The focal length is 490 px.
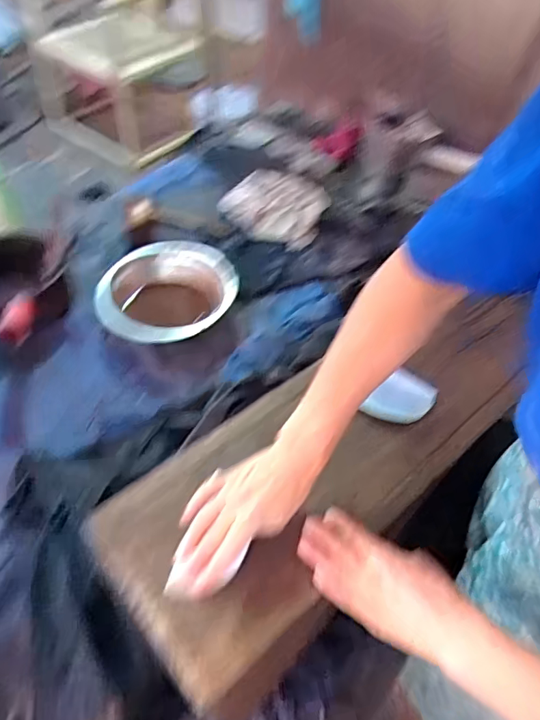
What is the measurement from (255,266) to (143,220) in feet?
0.94

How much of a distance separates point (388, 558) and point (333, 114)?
5.260 feet

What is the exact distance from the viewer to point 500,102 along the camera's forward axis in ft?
4.37

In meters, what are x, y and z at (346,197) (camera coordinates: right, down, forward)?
(0.197, -0.417, 1.242)

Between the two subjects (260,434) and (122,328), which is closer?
(260,434)

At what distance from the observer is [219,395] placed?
730 millimetres

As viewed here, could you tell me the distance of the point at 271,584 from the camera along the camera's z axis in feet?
1.63

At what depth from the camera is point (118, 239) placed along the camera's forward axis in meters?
1.09

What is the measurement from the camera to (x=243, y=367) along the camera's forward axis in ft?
2.53

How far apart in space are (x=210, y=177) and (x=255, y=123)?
1.186ft

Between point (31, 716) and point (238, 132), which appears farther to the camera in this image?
point (238, 132)

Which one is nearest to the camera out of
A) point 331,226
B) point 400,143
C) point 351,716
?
point 351,716

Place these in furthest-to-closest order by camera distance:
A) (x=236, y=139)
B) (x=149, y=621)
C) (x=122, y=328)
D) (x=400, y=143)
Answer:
(x=236, y=139) → (x=400, y=143) → (x=122, y=328) → (x=149, y=621)

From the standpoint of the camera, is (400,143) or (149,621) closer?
(149,621)

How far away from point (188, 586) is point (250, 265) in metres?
0.69

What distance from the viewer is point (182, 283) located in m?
0.97

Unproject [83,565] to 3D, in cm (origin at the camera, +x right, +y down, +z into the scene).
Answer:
(-21.1, 23.3, 55.0)

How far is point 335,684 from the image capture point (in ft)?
1.79

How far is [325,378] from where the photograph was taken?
18.63 inches

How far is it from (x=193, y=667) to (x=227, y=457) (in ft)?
0.71

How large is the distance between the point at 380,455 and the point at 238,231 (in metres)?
0.69

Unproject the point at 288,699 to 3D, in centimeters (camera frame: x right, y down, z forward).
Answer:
(2.0, 36.8, 52.6)

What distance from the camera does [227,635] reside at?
1.516 ft
